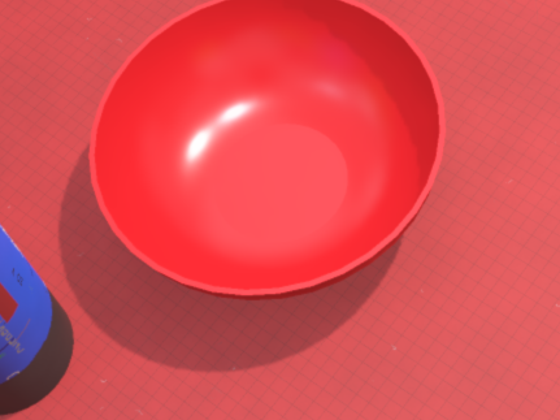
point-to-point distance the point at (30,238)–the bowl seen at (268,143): 0.150 metres
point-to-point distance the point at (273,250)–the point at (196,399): 0.094 metres
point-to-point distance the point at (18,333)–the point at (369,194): 0.210 metres
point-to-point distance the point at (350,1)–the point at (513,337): 0.210 metres
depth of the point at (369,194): 0.700 metres
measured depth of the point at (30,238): 0.728 metres
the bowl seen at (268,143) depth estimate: 0.730 metres
